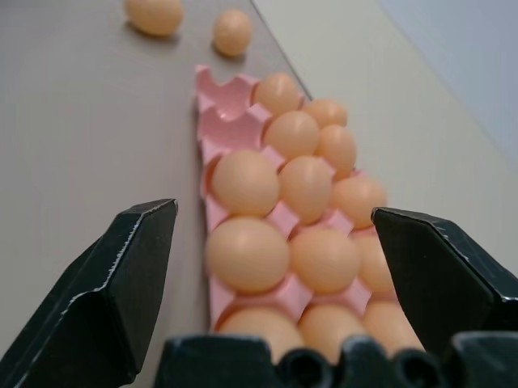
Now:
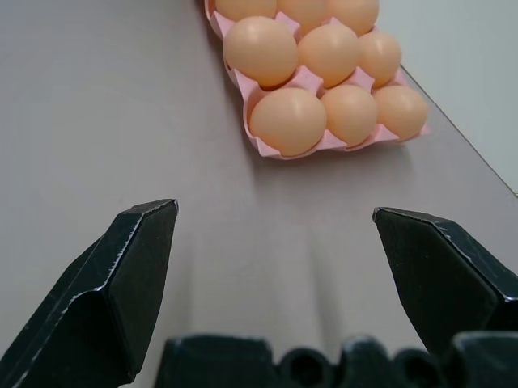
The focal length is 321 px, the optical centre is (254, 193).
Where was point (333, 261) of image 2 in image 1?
out of view
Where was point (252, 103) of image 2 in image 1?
[223, 318]
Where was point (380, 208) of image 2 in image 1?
on the gripper
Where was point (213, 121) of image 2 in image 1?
[176, 313]
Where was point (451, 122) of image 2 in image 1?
hidden
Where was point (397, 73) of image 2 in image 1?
hidden
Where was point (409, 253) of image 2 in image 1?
on the gripper
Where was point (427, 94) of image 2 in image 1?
hidden
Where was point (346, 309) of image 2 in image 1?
out of view
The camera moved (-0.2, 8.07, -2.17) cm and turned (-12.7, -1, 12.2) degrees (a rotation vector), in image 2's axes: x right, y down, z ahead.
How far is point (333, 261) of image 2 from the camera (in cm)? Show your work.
Match in image 1: out of view, so can't triangulate
Depth by eye ≈ 18.8 cm
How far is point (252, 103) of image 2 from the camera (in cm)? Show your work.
Match in image 1: (223, 318)
Lens distortion: small
Corrected for the turn = (223, 318) rotated by (12.7, 1, -12.2) degrees = (248, 245)
Shift in y = 245 - 103 = 142 px
Pixels from centre = 245 - 193 = 52 px
Depth = (focal length × move down - pixels from centre × move ahead) / shift = (321 × 8.07 - 52 × (-2.17)) / 142 = (2590.47 - (-112.84)) / 142 = 2703.31 / 142 = 19.0 cm
